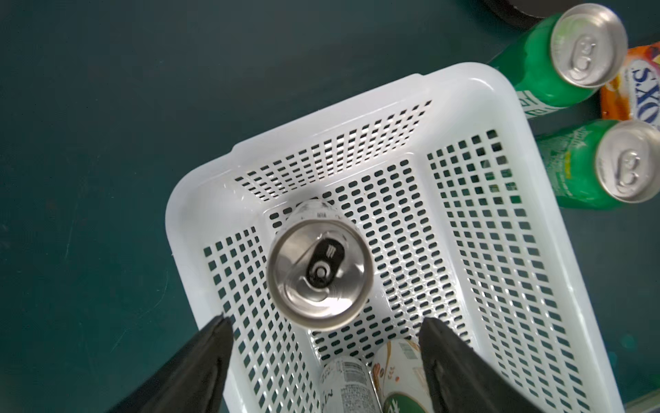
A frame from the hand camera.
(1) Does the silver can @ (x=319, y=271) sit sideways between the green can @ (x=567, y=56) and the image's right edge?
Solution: no
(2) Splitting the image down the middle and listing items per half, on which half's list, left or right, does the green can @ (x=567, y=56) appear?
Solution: right
